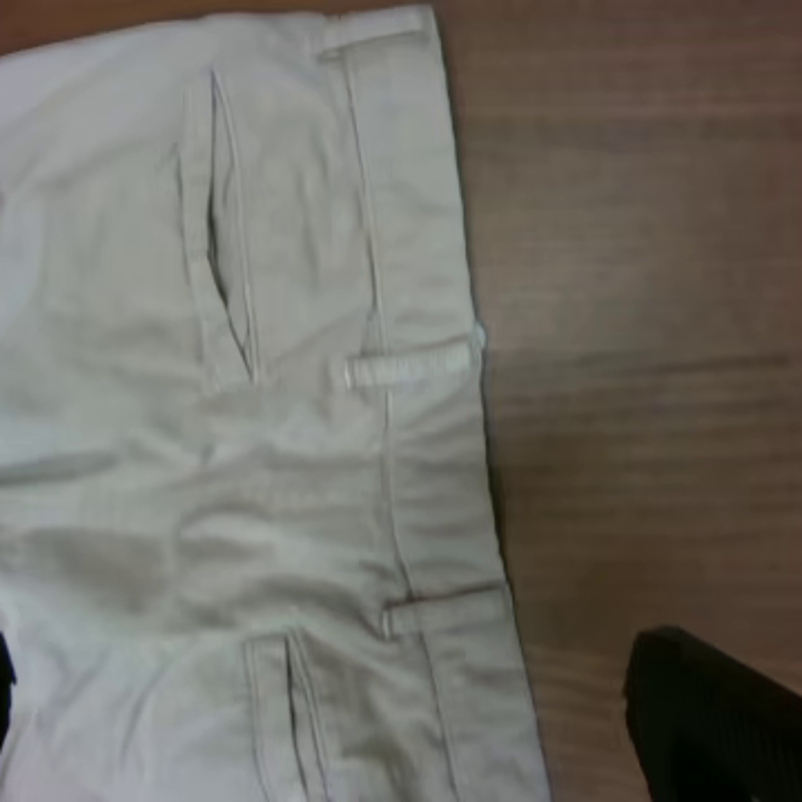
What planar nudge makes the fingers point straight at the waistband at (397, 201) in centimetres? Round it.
3 centimetres right, 2 centimetres up
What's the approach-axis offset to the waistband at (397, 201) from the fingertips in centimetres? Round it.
25 centimetres
